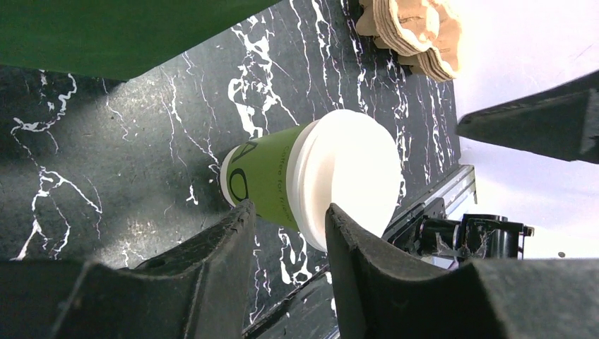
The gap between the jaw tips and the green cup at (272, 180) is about 45 millimetres.
